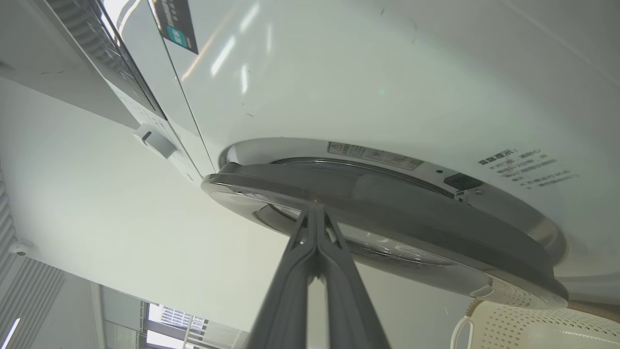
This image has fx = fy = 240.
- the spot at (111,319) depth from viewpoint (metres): 1.36
